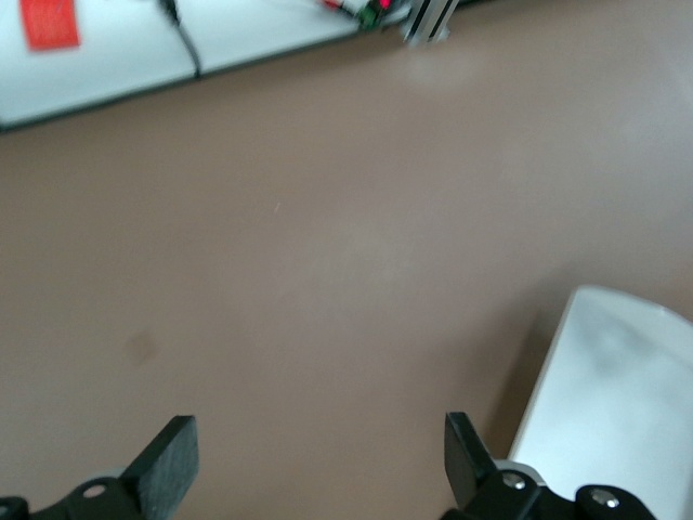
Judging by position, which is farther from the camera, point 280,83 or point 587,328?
point 280,83

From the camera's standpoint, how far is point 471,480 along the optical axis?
4.54 inches

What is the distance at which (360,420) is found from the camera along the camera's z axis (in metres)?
0.477

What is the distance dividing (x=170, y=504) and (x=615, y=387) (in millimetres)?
526

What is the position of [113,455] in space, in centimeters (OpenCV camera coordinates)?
(-23.7, 19.1, 41.6)

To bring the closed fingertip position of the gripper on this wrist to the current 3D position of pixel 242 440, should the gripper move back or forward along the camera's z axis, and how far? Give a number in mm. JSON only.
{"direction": "forward", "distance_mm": 281}

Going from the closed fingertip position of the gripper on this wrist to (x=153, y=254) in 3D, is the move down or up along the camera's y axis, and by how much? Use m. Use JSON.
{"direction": "up", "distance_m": 0.074}

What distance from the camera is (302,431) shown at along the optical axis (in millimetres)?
461

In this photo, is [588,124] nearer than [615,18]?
Yes

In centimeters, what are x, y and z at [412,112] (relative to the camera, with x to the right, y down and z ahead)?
(8.8, -21.5, 59.0)

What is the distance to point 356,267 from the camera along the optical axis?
1.704 feet

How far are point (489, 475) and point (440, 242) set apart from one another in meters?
0.458

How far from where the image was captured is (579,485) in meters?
0.456

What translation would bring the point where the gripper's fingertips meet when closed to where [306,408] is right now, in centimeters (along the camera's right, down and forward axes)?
(-3.8, 9.9, 30.3)

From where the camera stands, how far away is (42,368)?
0.419 m

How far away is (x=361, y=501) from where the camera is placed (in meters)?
0.458

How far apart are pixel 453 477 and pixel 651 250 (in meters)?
0.654

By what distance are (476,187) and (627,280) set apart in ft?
0.859

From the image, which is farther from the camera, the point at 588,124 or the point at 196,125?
the point at 588,124

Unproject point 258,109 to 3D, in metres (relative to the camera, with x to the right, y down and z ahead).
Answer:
(-0.118, -0.199, 0.537)

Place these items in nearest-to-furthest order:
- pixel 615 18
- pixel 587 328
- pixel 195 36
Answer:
pixel 587 328
pixel 195 36
pixel 615 18

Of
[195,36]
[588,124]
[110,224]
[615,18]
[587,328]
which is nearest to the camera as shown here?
[110,224]

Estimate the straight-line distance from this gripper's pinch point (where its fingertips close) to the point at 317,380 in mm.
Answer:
322

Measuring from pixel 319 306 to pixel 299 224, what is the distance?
103mm

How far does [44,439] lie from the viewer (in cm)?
40.6

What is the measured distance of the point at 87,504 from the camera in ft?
0.324
